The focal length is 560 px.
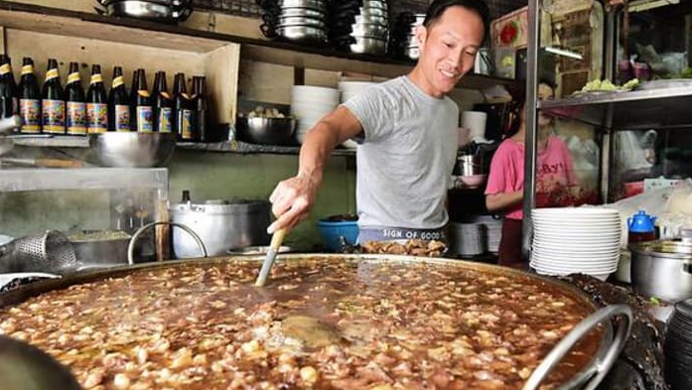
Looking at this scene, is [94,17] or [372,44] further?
[372,44]

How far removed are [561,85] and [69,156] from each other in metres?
3.05

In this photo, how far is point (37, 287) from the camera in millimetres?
1715

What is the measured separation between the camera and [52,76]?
135 inches

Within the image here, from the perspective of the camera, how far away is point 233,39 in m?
3.77

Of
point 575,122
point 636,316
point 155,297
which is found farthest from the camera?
point 575,122

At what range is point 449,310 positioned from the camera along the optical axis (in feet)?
5.07

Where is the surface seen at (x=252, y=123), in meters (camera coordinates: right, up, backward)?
(-0.63, 0.48, -3.74)

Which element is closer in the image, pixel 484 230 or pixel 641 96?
pixel 641 96

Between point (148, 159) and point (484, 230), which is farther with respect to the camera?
point (484, 230)

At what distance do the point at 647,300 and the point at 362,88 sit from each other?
275cm

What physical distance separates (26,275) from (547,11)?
3018 millimetres

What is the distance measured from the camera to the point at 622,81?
3.99 metres

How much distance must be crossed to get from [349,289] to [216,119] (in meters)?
2.59

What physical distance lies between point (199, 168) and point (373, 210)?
1783mm

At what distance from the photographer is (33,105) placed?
128 inches

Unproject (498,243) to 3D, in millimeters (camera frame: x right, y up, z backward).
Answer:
(1196, -381, -4355)

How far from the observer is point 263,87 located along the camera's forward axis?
178 inches

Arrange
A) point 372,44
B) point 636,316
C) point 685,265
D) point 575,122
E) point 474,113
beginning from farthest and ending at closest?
point 474,113
point 372,44
point 575,122
point 685,265
point 636,316

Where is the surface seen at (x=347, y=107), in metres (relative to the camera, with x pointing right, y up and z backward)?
(0.01, 0.44, -2.78)

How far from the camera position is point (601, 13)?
3.78 meters

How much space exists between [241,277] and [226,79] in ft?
7.61

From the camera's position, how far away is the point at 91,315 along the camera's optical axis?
1502 millimetres
